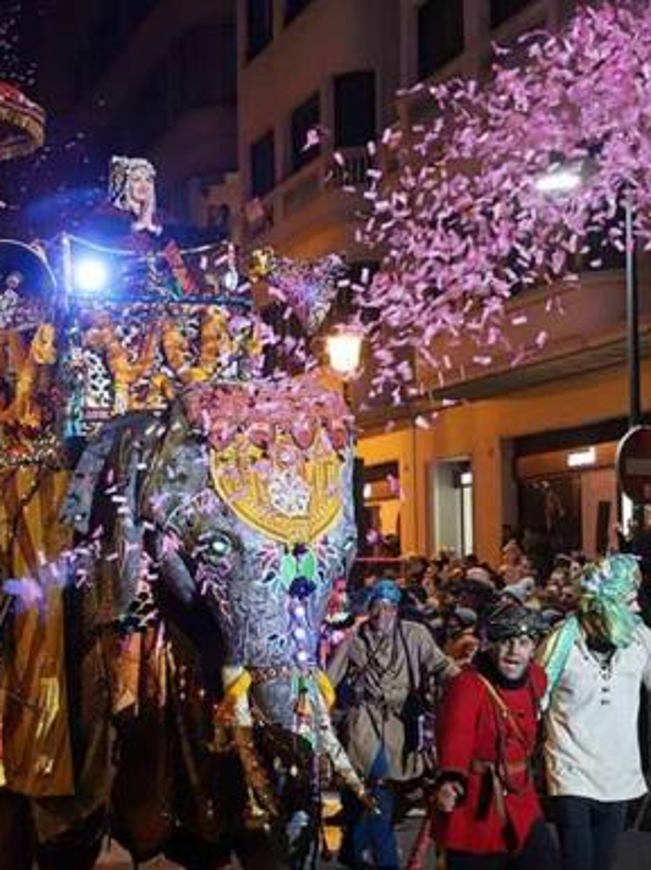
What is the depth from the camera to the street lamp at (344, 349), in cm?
881.2
